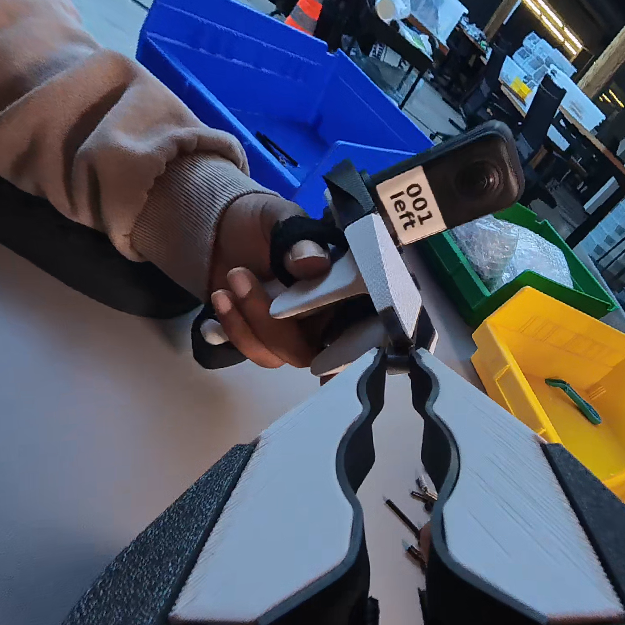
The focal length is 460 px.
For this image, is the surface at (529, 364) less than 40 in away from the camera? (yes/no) yes
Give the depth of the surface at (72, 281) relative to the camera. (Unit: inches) 12.1 in
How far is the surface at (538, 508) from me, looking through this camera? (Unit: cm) 6.9 cm
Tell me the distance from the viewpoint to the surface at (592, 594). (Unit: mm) 53 mm
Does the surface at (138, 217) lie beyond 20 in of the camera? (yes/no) no
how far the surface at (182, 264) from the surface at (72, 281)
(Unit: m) 0.070 m
